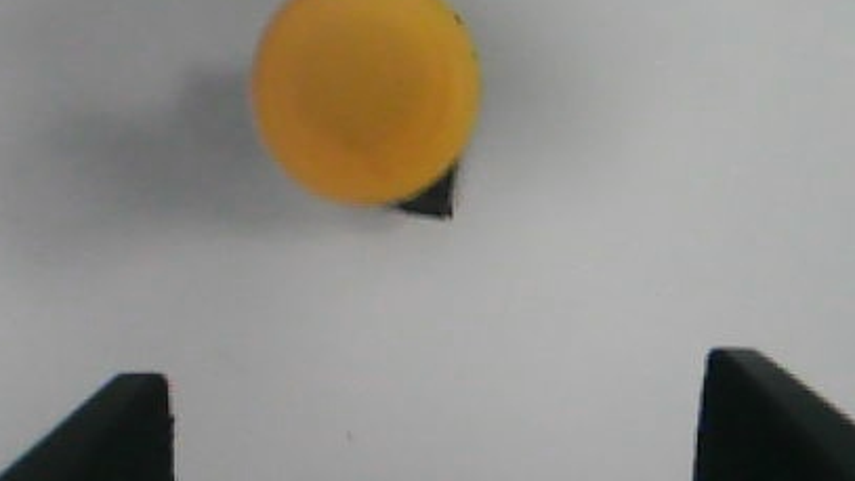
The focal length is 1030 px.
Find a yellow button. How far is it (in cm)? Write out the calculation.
Location: (366, 64)
Edges: (253, 88), (477, 88)
Span in pixels = 477 - 253 = 224 px
Real span ~ 3.9 cm
Depth = focal length * real span / span in pixels = 1030 * 3.9 / 224 = 17.9 cm
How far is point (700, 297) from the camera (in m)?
0.241
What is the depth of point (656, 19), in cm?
24.7
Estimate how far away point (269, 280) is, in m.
0.248
